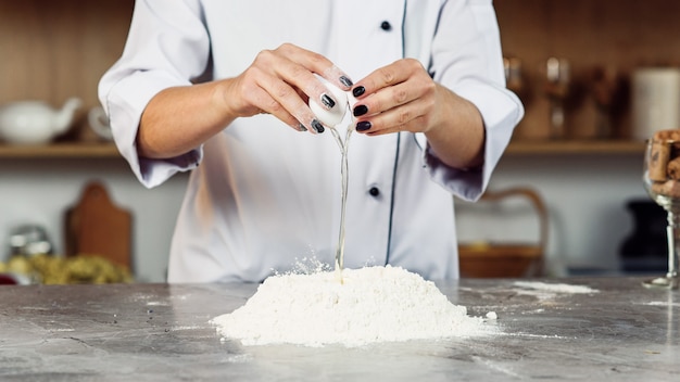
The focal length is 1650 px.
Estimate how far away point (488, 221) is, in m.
3.71
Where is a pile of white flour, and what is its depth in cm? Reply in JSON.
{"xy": [348, 309], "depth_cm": 197.8}
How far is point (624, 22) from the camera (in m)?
3.67
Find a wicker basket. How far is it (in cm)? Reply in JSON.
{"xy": [506, 252], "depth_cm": 351.6}
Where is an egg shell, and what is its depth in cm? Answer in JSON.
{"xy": [335, 111], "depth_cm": 202.7}
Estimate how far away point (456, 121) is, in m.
2.25
